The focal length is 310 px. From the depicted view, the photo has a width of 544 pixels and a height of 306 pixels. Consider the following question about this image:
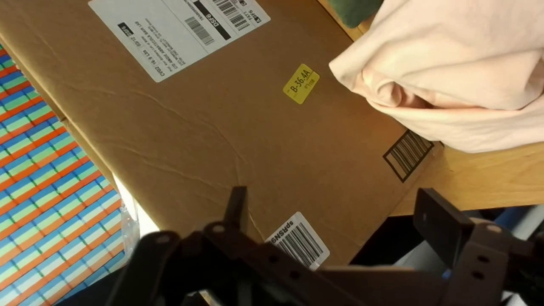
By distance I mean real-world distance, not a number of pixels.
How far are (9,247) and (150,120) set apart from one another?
0.565 m

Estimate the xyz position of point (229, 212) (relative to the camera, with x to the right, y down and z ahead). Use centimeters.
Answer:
(-1.8, 2.4, 12.9)

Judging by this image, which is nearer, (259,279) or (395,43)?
(259,279)

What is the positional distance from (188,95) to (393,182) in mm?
233

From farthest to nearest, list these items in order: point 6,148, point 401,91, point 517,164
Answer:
point 6,148
point 517,164
point 401,91

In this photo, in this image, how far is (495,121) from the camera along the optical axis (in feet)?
0.862

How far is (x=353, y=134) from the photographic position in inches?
13.41

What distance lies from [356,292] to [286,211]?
0.663ft

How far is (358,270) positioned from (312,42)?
0.315 metres

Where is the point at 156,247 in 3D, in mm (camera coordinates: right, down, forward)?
(-38, 30, 102)

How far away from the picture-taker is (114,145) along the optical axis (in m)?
0.255

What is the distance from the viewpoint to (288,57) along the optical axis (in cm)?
34.3

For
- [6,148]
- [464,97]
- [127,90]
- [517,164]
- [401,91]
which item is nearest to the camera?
[464,97]

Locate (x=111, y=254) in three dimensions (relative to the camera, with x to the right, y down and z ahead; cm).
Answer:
(-34.8, 21.5, 67.2)

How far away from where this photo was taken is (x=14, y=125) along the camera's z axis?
0.645 m

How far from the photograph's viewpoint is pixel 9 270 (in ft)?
1.961

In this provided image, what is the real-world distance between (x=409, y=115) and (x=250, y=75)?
162mm

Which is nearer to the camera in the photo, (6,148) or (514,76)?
(514,76)

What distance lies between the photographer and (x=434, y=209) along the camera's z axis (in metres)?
0.140

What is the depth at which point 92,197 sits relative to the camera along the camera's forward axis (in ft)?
2.220

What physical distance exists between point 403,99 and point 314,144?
0.098 metres

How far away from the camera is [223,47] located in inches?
12.55
